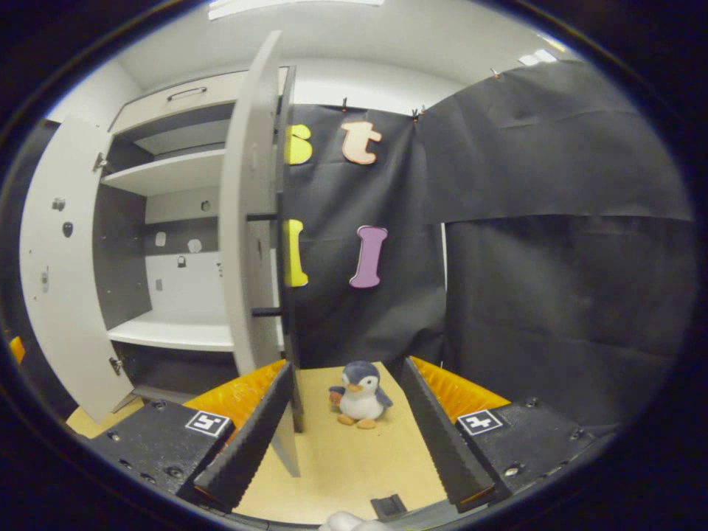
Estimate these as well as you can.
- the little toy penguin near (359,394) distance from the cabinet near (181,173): 75.5cm
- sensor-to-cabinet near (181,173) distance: 41.9cm
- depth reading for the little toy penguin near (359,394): 49.2cm
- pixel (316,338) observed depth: 91.0cm
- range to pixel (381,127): 90.6cm
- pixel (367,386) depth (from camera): 48.0cm
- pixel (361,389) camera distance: 48.1cm
